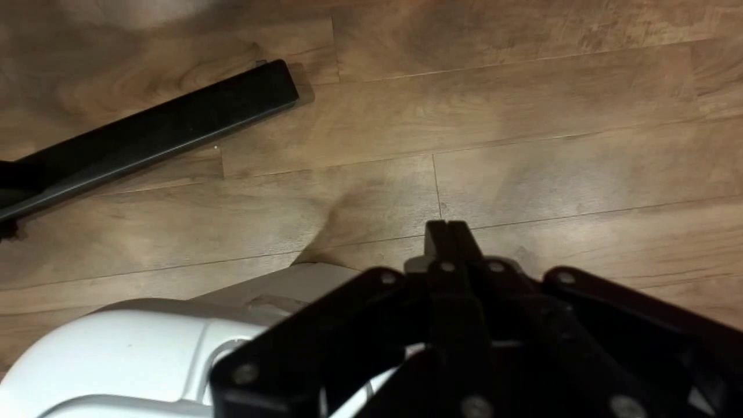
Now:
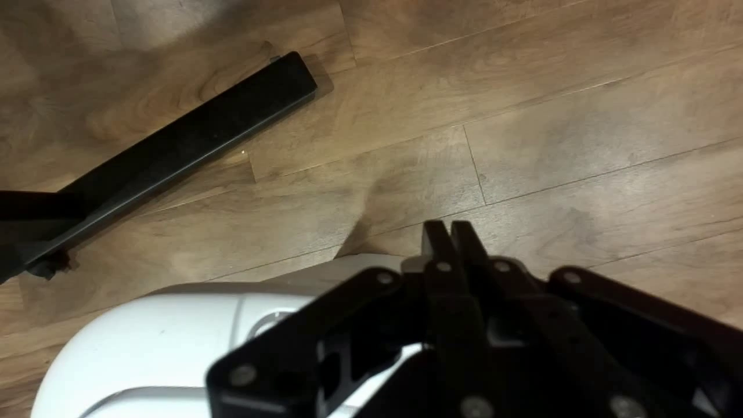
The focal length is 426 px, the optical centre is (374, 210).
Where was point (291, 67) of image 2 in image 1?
[276, 76]
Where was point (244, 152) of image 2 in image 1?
[216, 147]
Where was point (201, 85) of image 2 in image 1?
[182, 74]
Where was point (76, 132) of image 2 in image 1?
[43, 100]
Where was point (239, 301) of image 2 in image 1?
[204, 325]
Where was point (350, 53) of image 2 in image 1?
[335, 68]
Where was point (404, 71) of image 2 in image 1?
[384, 94]
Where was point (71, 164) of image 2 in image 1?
[33, 132]
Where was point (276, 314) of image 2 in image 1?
[235, 341]
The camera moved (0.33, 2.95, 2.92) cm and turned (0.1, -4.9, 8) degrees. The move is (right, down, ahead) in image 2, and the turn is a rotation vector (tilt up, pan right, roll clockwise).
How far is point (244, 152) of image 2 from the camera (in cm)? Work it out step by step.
Same point in image 1: (216, 147)
Lens distortion: small
Corrected for the turn = (216, 147) rotated by (-0.1, 4.9, -8) degrees = (249, 169)
Shift in y = 169 - 152 = 17 px
Pixels from centre = 169 - 210 = -41 px
Depth = (focal length × move down - pixels from centre × move ahead) / shift = (426 × 2.95 - (-41) × 2.92) / 17 = (1256.7 - (-119.72)) / 17 = 1376.42 / 17 = 81.0 cm
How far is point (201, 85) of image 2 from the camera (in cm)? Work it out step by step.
Same point in image 1: (182, 74)
Lens distortion: small
Corrected for the turn = (182, 74) rotated by (-0.1, 4.9, -8) degrees = (208, 104)
Shift in y = 104 - 85 = 19 px
Pixels from centre = 104 - 210 = -106 px
Depth = (focal length × move down - pixels from centre × move ahead) / shift = (426 × 2.95 - (-106) × 2.92) / 19 = (1256.7 - (-309.52)) / 19 = 1566.22 / 19 = 82.4 cm
